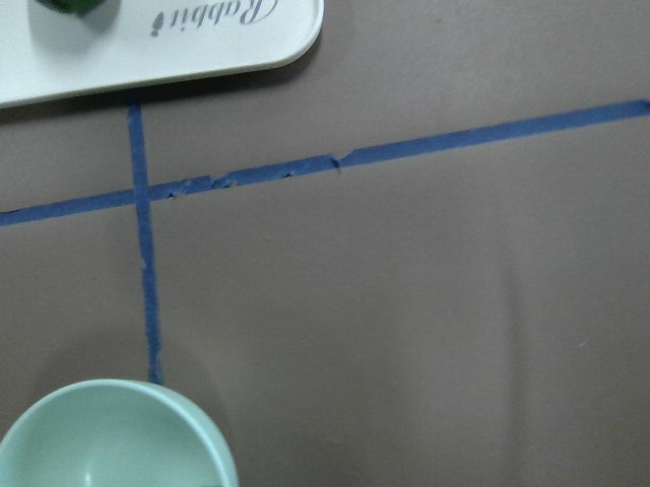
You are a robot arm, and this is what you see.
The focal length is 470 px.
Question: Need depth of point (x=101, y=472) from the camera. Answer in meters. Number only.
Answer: 0.281

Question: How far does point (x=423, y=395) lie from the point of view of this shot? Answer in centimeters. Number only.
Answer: 27.1

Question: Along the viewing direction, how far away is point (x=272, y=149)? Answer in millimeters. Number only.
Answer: 296

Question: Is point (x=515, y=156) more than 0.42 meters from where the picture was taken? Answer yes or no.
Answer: no

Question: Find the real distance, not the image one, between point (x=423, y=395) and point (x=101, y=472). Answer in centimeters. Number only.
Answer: 19.7

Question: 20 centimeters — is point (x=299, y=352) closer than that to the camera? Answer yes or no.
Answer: no

